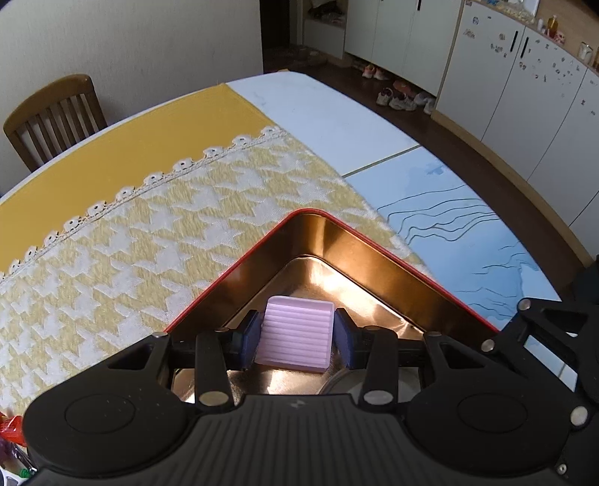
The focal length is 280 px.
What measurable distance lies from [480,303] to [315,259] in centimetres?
14.3

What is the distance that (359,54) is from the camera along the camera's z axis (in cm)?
187.9

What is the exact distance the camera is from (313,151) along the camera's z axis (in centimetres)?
28.2

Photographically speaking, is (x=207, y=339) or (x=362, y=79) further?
(x=362, y=79)

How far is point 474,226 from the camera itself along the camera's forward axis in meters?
0.236

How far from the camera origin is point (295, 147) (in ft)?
0.922

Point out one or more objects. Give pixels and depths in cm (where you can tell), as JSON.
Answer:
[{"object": "wooden chair", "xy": [52, 112]}, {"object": "ribbed pink block", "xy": [296, 336], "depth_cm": 14.5}, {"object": "yellow houndstooth cloth", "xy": [131, 239], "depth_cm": 21.8}]

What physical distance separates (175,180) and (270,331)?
0.621 ft

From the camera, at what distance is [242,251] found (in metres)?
0.213

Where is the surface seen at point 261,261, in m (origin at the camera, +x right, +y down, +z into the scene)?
(-0.020, 0.007, 0.156)

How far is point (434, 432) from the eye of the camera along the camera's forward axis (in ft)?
0.146

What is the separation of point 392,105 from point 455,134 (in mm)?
492

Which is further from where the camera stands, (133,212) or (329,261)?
(133,212)

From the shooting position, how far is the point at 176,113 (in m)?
0.329

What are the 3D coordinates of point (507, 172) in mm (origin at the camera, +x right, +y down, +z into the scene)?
(1337, -487, 1355)

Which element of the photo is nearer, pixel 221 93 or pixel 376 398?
pixel 376 398

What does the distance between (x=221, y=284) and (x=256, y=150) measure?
0.624 ft

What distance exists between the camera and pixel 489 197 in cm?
127.7
